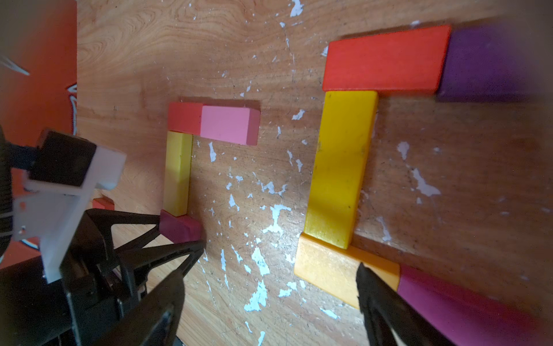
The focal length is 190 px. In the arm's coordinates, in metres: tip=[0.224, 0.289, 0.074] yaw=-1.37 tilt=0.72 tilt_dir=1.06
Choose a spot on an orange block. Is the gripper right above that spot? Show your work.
Orange block: pixel (326, 270)
Where the gripper would land: (308, 247)
Gap right in the picture ≈ 0.012 m
Gap up in the picture ≈ -0.012 m
Picture right, in the arm's axes = (cos(yaw), sin(yaw)) = (cos(-1.37), sin(-1.37)) = (0.199, -0.980)
Picture up, in the arm's axes = (-sin(yaw), cos(yaw)) = (0.980, 0.199)
Move = gap right × picture right + gap up × picture up = 0.012 × (0.199, -0.980) + (-0.012) × (0.980, 0.199) = (-0.009, -0.014) m
Goal = tip + move = (0.224, 0.289) + (-0.009, -0.014) = (0.215, 0.275) m
Length of the move = √((-0.009)² + (-0.014)²) = 0.017 m
Lined up (within 0.02 m)? 0.017 < 0.02, so yes
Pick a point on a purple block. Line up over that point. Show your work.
Purple block: pixel (484, 62)
Where the gripper would land: (308, 247)
Gap right in the picture ≈ 0.082 m
Gap up in the picture ≈ 0.094 m
Picture right, in the arm's axes = (cos(yaw), sin(yaw)) = (cos(-1.37), sin(-1.37)) = (0.199, -0.980)
Picture up, in the arm's axes = (-sin(yaw), cos(yaw)) = (0.980, 0.199)
Move = gap right × picture right + gap up × picture up = 0.082 × (0.199, -0.980) + 0.094 × (0.980, 0.199) = (0.108, -0.062) m
Goal = tip + move = (0.224, 0.289) + (0.108, -0.062) = (0.332, 0.227) m
Length of the move = √(0.108² + (-0.062)²) = 0.125 m
Already lined up (within 0.02 m)? 0.125 ≥ 0.02, so no
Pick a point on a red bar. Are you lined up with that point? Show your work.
Red bar: pixel (383, 59)
Where the gripper would land: (308, 247)
Gap right in the picture ≈ 0.043 m
Gap up in the picture ≈ 0.107 m
Picture right, in the arm's axes = (cos(yaw), sin(yaw)) = (cos(-1.37), sin(-1.37)) = (0.199, -0.980)
Picture up, in the arm's axes = (-sin(yaw), cos(yaw)) = (0.980, 0.199)
Move = gap right × picture right + gap up × picture up = 0.043 × (0.199, -0.980) + 0.107 × (0.980, 0.199) = (0.113, -0.021) m
Goal = tip + move = (0.224, 0.289) + (0.113, -0.021) = (0.337, 0.268) m
Length of the move = √(0.113² + (-0.021)²) = 0.115 m
Lined up (within 0.02 m)? 0.115 ≥ 0.02, so no
